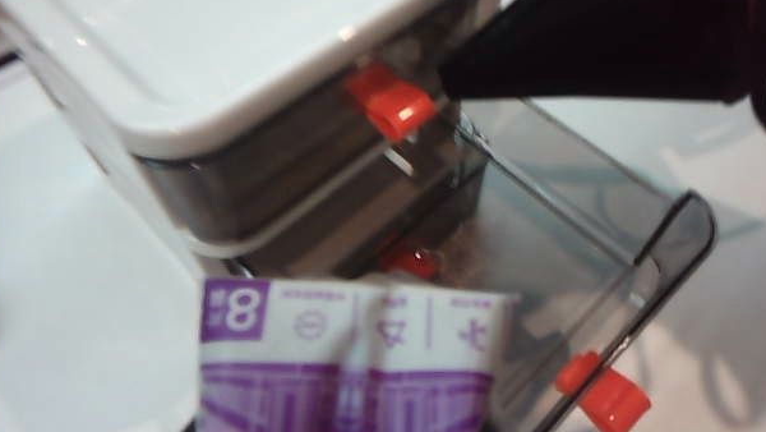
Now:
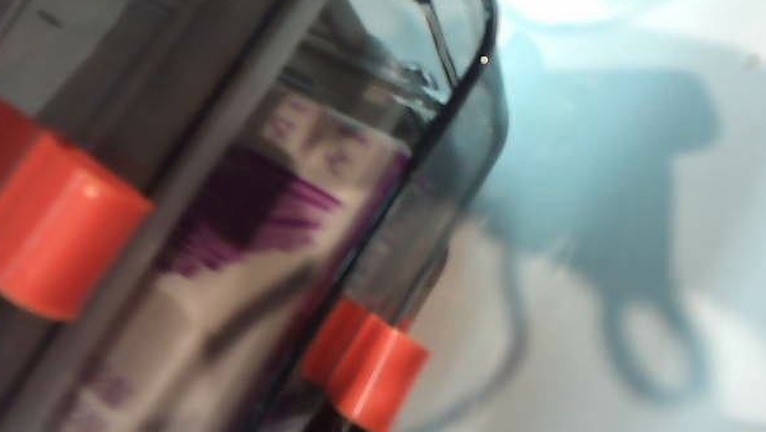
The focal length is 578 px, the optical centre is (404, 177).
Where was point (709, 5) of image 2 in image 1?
[626, 147]
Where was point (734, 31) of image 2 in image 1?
[638, 164]
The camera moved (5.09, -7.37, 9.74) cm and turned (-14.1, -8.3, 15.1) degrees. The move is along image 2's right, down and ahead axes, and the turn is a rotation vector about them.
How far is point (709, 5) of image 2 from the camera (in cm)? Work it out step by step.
Same point in image 1: (626, 147)
Lens distortion: small
With the camera's turn undone = (626, 147) rotated by (14.1, 8.3, -15.1) degrees = (707, -85)
Parallax in y = -85 - 5 = -90 px
Pixels from centre = -85 - 177 = -262 px
Depth = (focal length * move down - pixels from centre * move ahead) / parallax = (578 * (-7.37) - (-262) * 9.74) / (-90) = (-4259.86 - (-2551.88)) / (-90) = -1707.98 / (-90) = 19.0 cm
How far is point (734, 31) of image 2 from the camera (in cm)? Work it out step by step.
Same point in image 1: (638, 164)
Lens distortion: small
With the camera's turn undone = (638, 164) rotated by (14.1, 8.3, -15.1) degrees = (724, -69)
Parallax in y = -69 - 31 = -100 px
Pixels from centre = -69 - 177 = -246 px
Depth = (focal length * move down - pixels from centre * move ahead) / parallax = (578 * (-7.37) - (-246) * 9.74) / (-100) = (-4259.86 - (-2396.04)) / (-100) = -1863.82 / (-100) = 18.6 cm
